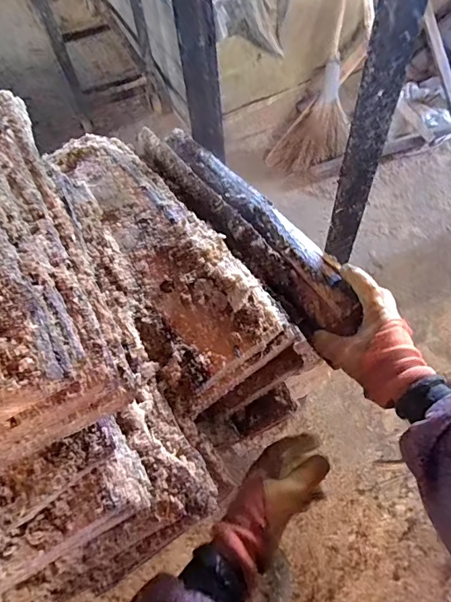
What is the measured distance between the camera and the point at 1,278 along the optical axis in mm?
296

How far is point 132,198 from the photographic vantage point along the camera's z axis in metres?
0.59

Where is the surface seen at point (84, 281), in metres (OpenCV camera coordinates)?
(-0.128, -0.018, 0.371)

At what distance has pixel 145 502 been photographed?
1.111ft

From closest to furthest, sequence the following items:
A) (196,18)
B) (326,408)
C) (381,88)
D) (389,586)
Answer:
(381,88) < (196,18) < (389,586) < (326,408)

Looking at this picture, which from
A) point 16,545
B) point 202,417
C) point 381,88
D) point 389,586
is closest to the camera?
point 16,545

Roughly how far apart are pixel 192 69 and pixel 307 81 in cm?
188.5

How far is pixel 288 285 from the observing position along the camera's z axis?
52.7 centimetres

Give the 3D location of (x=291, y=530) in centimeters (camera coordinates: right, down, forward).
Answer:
(20.7, 71.5, 127.5)

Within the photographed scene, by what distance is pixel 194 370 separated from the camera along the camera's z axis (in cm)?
42.3

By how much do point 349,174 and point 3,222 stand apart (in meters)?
0.35

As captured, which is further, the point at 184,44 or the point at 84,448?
the point at 184,44

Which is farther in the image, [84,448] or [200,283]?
[200,283]

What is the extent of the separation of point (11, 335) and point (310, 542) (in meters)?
1.29

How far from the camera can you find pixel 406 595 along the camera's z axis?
1.17 m

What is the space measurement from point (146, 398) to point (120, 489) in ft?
0.32

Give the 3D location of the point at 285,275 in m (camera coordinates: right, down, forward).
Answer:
(0.078, -0.034, 0.531)

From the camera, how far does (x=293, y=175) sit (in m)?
2.35

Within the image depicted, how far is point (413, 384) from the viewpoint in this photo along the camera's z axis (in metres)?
0.41

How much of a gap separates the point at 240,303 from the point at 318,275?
0.12 m

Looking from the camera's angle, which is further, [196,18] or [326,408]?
[326,408]

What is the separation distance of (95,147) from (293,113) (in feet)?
6.79

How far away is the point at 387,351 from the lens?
1.398 feet
